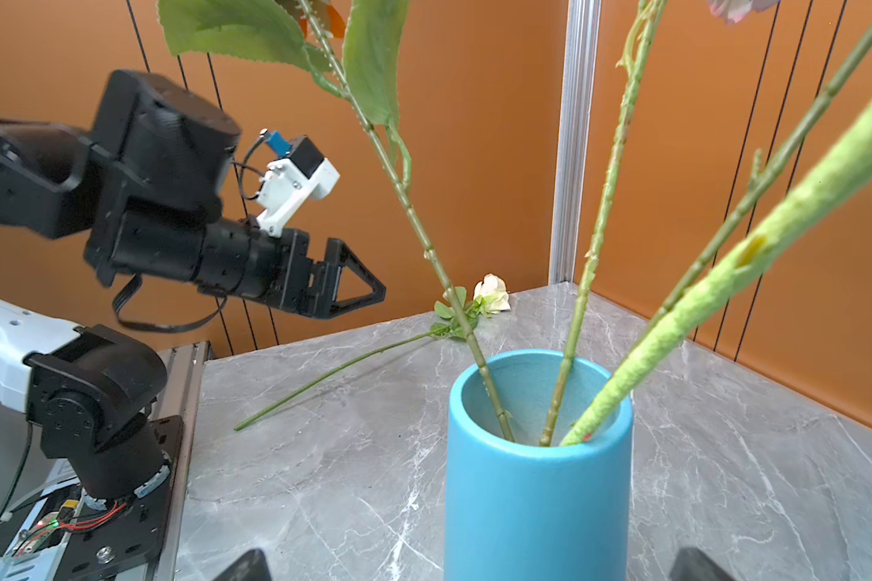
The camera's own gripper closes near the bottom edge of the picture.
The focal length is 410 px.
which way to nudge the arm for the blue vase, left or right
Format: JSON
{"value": "right"}
